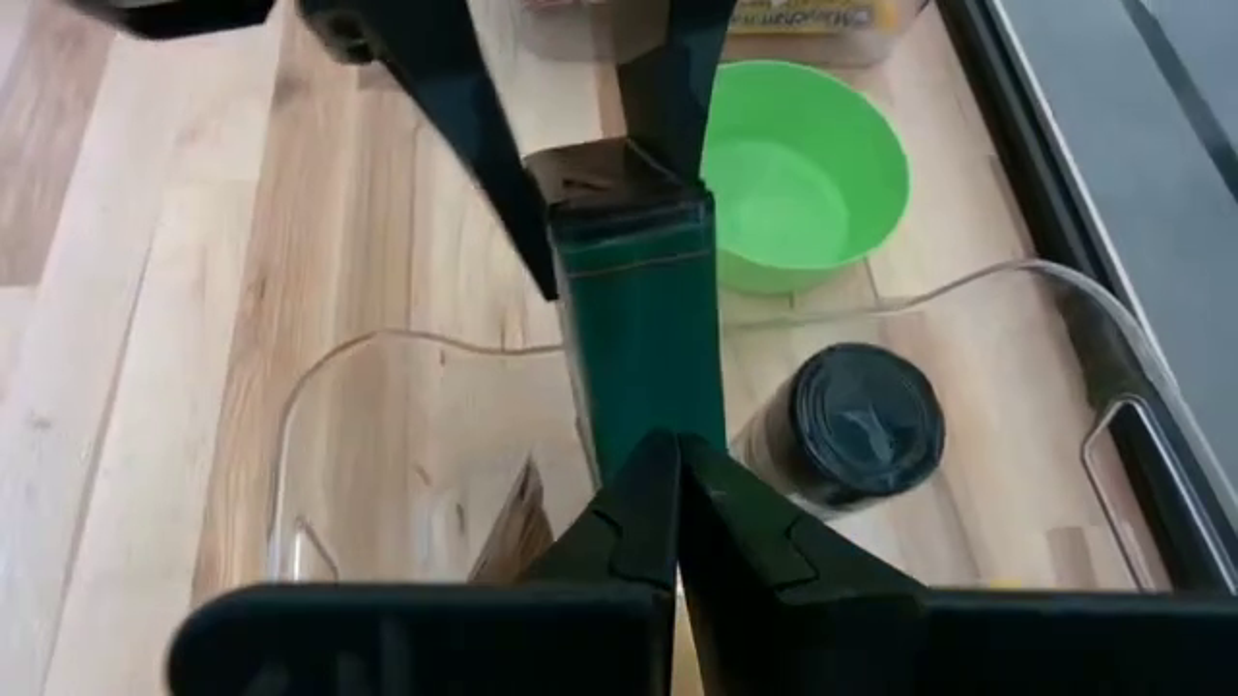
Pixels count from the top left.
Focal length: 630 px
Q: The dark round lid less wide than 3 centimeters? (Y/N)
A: N.
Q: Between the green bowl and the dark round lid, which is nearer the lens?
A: The dark round lid is nearer the lens.
